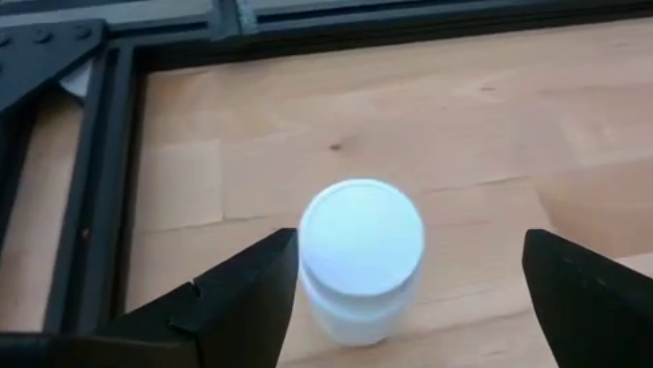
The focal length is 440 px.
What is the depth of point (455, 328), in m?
0.177
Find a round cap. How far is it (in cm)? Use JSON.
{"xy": [360, 227], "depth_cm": 12.1}
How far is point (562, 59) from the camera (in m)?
0.260
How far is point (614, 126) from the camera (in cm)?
23.7
